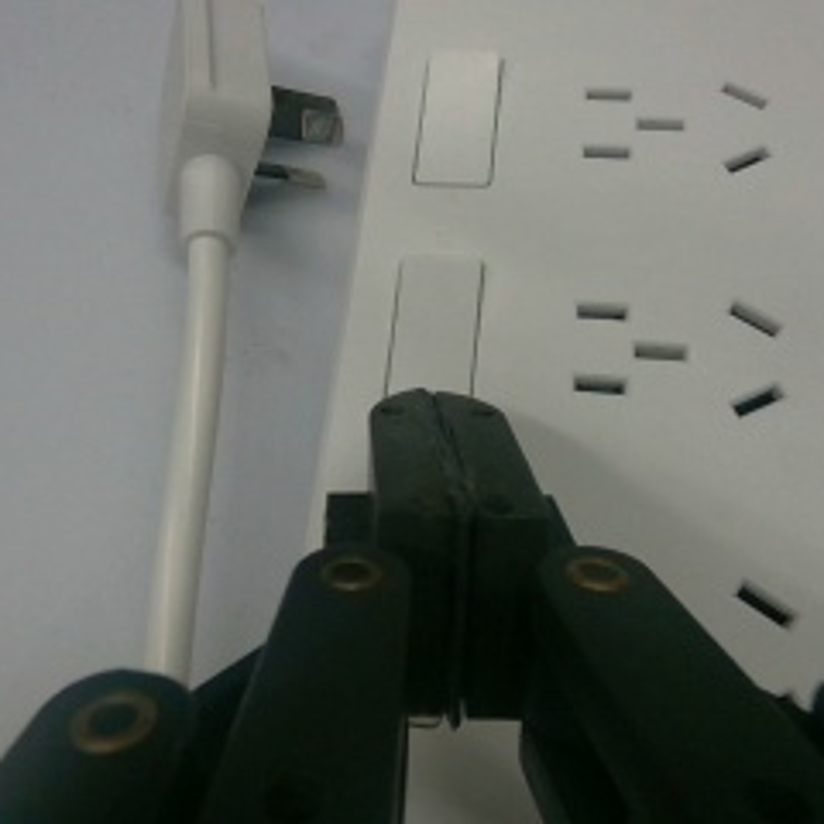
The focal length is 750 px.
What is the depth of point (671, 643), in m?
0.061
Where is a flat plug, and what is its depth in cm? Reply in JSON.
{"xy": [224, 94], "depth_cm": 13.2}
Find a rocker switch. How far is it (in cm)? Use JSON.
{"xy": [434, 324], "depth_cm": 12.2}
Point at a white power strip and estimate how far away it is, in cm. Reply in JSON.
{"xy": [654, 324], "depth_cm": 11.7}
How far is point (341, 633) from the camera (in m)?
0.063
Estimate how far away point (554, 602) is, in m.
0.067
